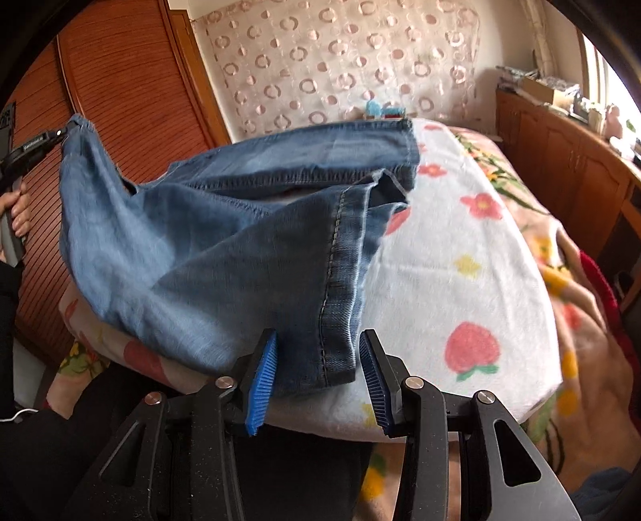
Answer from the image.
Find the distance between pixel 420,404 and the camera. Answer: 62 millimetres
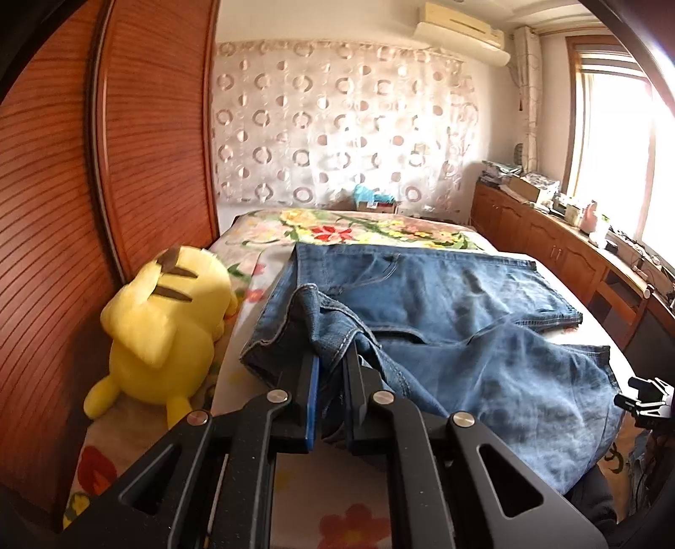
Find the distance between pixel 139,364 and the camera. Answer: 329 millimetres
